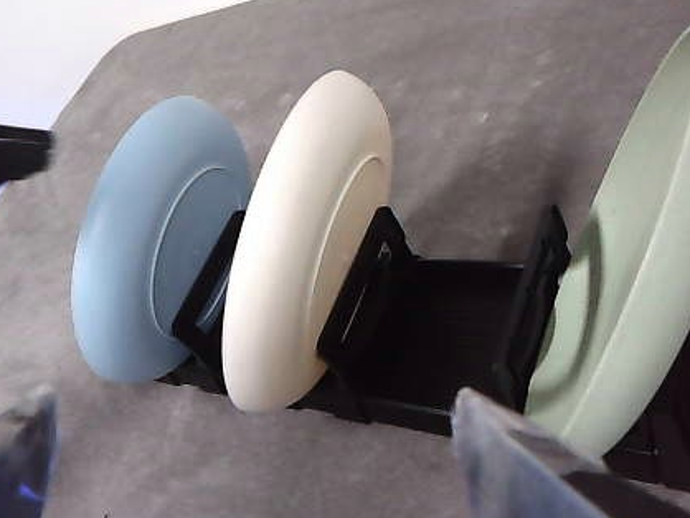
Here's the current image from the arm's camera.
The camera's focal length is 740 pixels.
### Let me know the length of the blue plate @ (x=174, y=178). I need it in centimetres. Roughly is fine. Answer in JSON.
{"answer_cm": 18}

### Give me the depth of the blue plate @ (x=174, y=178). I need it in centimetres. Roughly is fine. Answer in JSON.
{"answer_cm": 45}

